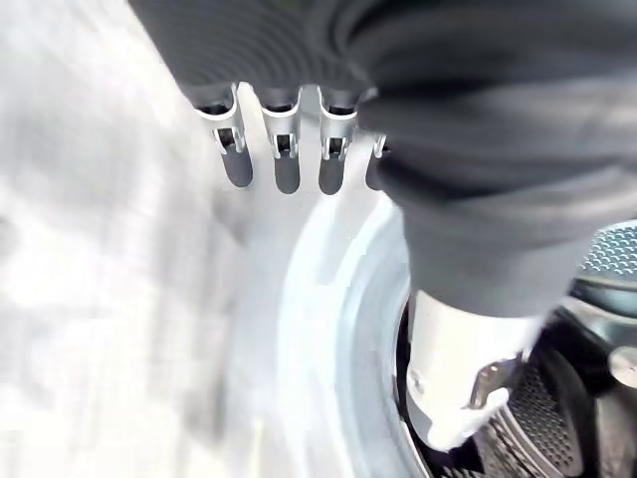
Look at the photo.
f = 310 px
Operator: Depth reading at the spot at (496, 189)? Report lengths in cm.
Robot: 4.8 cm.
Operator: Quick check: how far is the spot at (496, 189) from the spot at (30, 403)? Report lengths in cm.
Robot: 26.5 cm.
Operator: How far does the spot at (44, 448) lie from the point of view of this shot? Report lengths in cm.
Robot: 18.4 cm.
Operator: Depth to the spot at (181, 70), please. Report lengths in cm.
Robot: 8.0 cm.
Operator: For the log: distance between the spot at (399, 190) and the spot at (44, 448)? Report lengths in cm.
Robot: 25.5 cm.
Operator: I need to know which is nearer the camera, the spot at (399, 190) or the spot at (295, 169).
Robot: The spot at (399, 190).
